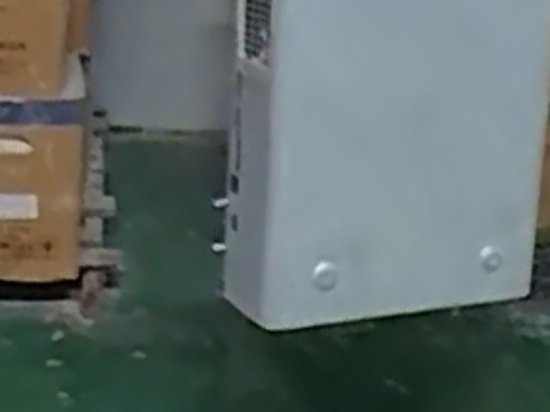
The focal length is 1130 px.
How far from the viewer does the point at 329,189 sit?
1.076 m

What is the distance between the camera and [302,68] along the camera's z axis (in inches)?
40.38

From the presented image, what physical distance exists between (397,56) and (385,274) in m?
0.226

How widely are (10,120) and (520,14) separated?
1.244m

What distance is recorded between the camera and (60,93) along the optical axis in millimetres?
2202

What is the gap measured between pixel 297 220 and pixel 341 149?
81 mm

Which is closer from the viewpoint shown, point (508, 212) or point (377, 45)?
point (377, 45)

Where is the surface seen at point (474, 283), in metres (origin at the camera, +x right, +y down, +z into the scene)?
(0.211, 0.083, 1.194)

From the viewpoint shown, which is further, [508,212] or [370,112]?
[508,212]

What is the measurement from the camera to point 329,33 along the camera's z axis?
101.8cm

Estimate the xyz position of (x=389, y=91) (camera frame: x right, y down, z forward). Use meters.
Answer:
(0.107, -0.107, 1.056)

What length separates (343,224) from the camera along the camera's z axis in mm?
1091

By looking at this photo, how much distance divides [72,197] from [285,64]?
1.272 metres

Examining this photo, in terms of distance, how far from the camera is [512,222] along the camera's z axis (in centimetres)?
118.1

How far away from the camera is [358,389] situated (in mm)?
2152

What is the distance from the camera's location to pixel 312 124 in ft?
3.448

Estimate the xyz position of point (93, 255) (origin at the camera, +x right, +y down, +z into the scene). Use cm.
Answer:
(-37.5, 10.1, 234.4)

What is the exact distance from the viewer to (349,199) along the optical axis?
1083mm

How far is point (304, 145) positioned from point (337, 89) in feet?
0.201

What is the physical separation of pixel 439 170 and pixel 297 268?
0.170m
